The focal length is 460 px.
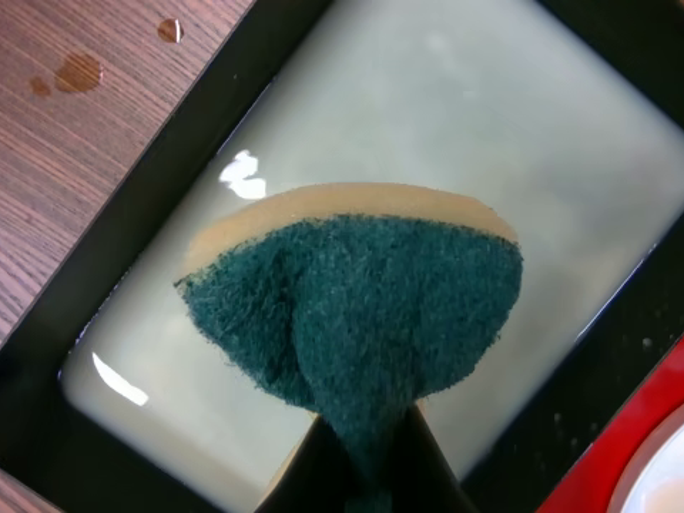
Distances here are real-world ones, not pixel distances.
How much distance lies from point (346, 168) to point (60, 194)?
12.1cm

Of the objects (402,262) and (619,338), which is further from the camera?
(619,338)

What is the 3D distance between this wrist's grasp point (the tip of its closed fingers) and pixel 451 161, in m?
0.128

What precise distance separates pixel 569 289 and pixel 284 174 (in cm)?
13.1

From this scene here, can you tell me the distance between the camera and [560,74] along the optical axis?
18.6cm

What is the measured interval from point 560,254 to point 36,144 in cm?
22.6

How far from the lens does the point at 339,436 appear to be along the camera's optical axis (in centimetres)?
7.7

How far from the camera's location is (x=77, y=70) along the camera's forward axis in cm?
19.7

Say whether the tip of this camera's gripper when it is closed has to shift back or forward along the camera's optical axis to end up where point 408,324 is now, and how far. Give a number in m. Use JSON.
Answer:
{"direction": "back", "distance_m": 0.019}

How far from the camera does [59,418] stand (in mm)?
195

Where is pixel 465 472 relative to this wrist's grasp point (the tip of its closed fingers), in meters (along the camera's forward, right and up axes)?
(0.107, 0.050, -0.062)

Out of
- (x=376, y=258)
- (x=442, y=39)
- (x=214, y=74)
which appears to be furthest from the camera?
(x=442, y=39)

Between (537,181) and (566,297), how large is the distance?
5.1 centimetres

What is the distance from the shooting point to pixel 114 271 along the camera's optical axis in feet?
0.628

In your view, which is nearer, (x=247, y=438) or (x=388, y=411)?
(x=388, y=411)

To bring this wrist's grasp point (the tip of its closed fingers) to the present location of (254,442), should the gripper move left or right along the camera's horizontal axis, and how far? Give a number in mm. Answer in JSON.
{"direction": "left", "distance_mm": 44}

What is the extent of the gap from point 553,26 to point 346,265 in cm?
16.9

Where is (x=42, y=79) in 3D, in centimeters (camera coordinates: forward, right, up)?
(19.8, -12.3, 7.3)

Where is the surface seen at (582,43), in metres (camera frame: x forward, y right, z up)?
(0.184, 0.099, 0.088)

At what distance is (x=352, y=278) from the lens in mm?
74

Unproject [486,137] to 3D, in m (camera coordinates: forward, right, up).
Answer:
(0.190, 0.061, 0.050)

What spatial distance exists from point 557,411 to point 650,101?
0.135 metres

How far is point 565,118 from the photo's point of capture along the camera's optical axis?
0.615 feet

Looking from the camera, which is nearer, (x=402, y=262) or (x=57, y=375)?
(x=402, y=262)

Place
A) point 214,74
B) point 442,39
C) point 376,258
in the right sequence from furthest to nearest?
1. point 442,39
2. point 214,74
3. point 376,258

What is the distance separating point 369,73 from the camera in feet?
0.620

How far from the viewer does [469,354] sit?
7.9 centimetres
